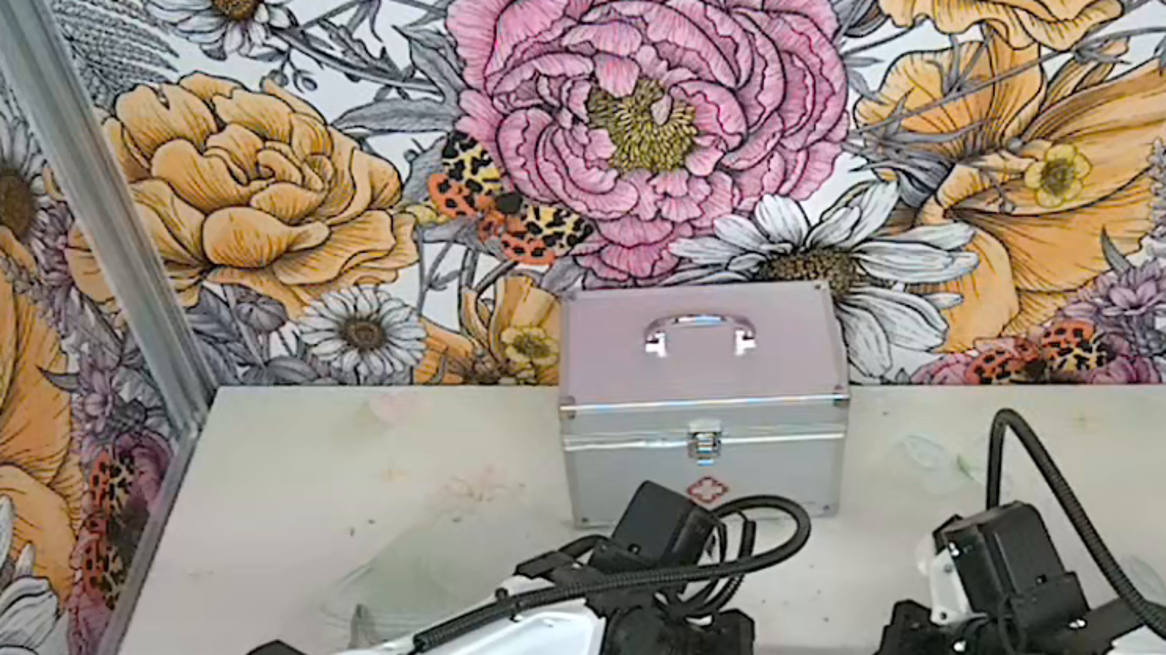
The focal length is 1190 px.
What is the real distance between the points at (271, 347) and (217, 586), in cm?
27.6
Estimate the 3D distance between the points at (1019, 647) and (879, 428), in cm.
47.9
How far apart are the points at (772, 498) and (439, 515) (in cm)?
40.9
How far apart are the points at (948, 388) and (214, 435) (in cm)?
75.1
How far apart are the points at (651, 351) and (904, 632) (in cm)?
36.1
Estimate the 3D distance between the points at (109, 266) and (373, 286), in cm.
23.1
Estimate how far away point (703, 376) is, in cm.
102.1
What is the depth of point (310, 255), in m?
1.133
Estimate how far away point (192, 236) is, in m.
1.108
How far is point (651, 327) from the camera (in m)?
1.032
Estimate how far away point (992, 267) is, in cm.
115.7
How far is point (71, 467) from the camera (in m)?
1.027
